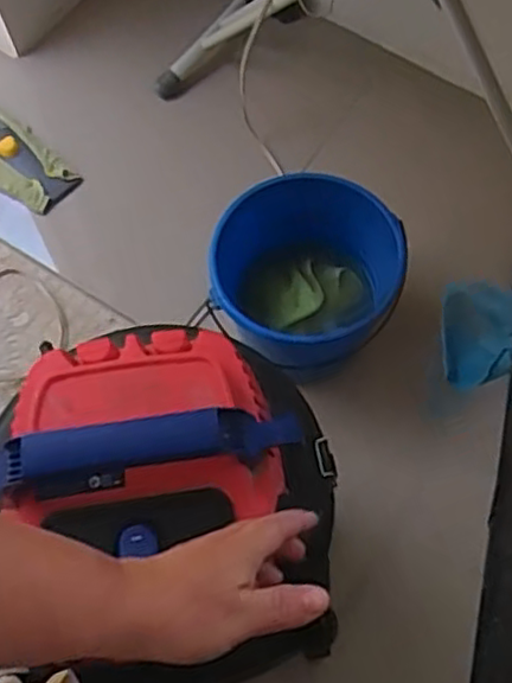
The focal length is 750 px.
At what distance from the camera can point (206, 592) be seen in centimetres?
38.4

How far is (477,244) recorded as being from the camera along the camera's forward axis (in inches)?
52.19

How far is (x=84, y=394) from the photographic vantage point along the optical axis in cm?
64.5

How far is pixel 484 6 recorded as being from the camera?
1.030m

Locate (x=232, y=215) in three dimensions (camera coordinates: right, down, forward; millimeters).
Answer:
(-31, -176, 1034)

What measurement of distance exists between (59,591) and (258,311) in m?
0.799

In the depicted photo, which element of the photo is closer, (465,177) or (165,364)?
(165,364)

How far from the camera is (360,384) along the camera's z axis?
4.548 feet

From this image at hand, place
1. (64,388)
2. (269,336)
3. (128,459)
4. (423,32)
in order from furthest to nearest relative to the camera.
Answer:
(423,32), (269,336), (64,388), (128,459)

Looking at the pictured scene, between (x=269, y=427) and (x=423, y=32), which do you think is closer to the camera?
(x=269, y=427)

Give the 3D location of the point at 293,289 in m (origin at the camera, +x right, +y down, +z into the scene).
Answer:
(0.058, -0.080, 1.142)

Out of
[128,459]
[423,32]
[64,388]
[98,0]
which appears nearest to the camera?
[128,459]

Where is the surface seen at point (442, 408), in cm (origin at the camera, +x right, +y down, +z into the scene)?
(26.6, 9.4, 106.8)

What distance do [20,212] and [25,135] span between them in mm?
238

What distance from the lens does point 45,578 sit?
355 mm

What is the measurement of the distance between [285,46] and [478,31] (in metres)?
0.406

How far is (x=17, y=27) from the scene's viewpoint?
67.94 inches

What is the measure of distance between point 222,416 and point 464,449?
2.644ft

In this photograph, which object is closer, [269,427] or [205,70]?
[269,427]

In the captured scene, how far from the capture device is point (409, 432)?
1302mm

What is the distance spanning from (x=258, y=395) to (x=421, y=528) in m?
0.813

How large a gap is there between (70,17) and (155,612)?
4.652ft

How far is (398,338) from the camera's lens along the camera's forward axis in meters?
1.382
